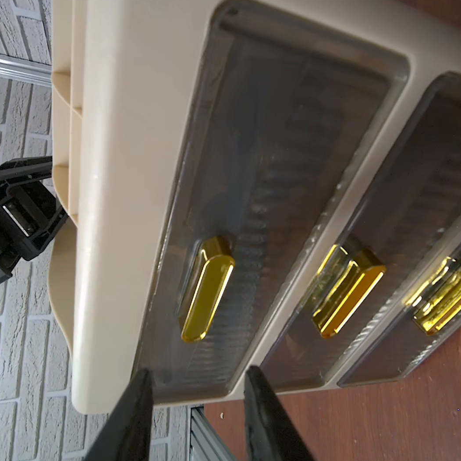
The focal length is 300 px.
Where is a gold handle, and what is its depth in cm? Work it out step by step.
Location: (212, 262)
Endpoints: (189, 283), (221, 296)
Size in pixels = √((221 − 189)² + (296 − 283)²) = 35 px
Actual size ≈ 1.4 cm
Distance from the camera = focal length × actual size ÷ size in pixels = 300 × 1.4 ÷ 35 = 12.0 cm
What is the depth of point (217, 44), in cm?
8.1
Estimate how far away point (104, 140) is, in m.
0.09
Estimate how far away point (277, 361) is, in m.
0.17
